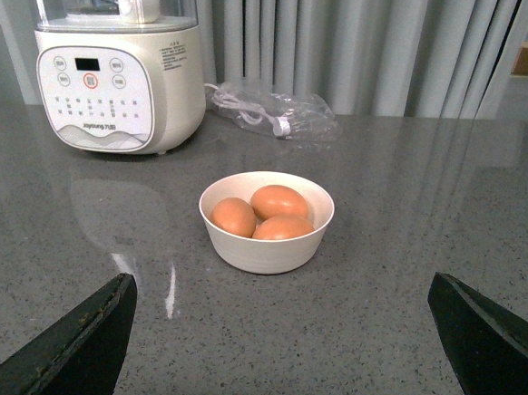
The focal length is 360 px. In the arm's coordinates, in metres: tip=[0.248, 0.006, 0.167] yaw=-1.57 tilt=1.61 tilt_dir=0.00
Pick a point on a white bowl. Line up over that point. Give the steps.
White bowl: at (269, 248)
Where the gripper would land: below the picture
Error right in the picture ≈ 0.008 m
Error up in the picture ≈ 0.154 m
Picture right, in the arm's axes = (cos(yaw), sin(yaw)) = (cos(-1.57), sin(-1.57)) = (0.001, -1.000)
Picture up, in the arm's axes = (-sin(yaw), cos(yaw)) = (1.000, 0.001)
Move = error right * picture right + error up * picture up = 0.008 * (0.001, -1.000) + 0.154 * (1.000, 0.001) = (0.154, -0.008) m
Goal = tip + move = (0.248, 0.006) + (0.154, -0.008) = (0.402, -0.002) m
Length of the move = sqrt(0.154^2 + (-0.008)^2) = 0.154 m
Lined up already (within 0.02 m)? 0.154 >= 0.02, so no
